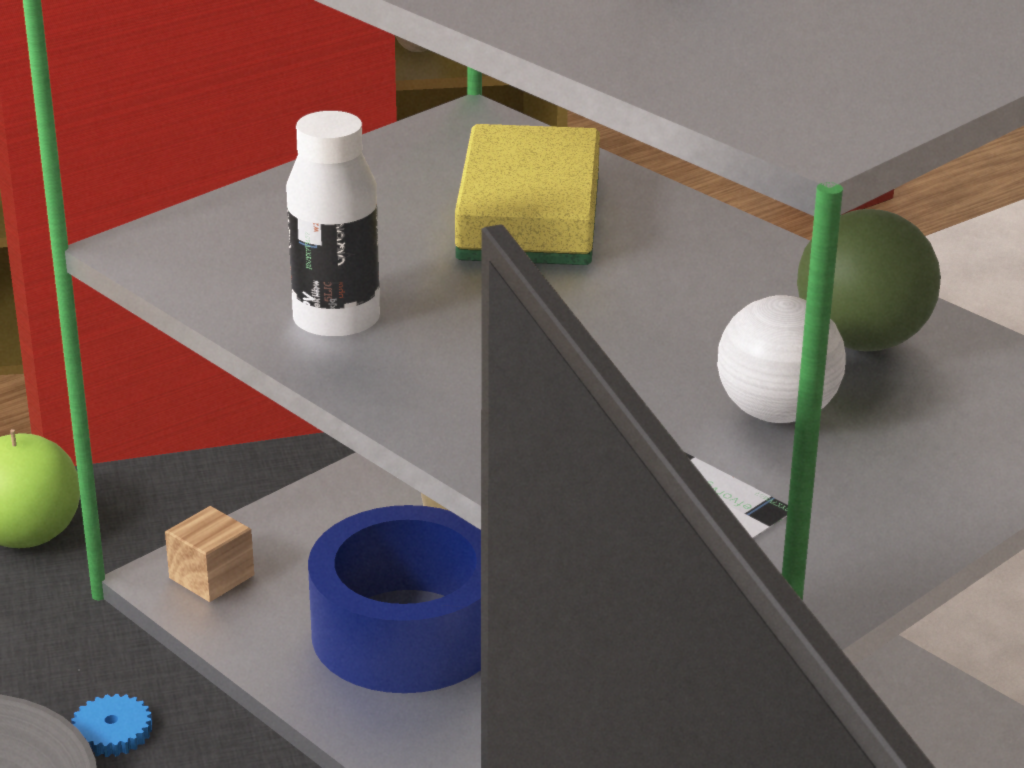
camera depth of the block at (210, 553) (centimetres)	118.8
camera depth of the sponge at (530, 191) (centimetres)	110.8
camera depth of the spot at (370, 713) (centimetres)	112.4
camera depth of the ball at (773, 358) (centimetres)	94.0
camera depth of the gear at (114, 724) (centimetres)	112.2
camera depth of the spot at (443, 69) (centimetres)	301.4
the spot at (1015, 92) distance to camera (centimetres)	77.2
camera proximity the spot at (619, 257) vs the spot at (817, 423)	spot at (817, 423)
